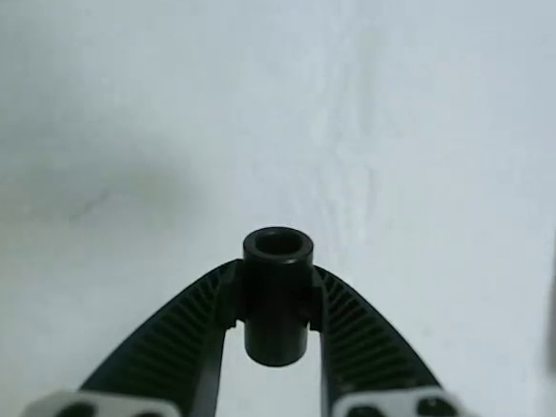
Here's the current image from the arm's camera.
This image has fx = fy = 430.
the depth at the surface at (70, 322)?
0.197 m.
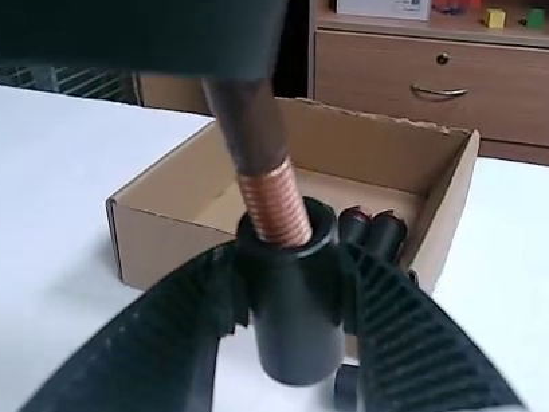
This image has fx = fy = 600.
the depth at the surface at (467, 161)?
0.358 m.
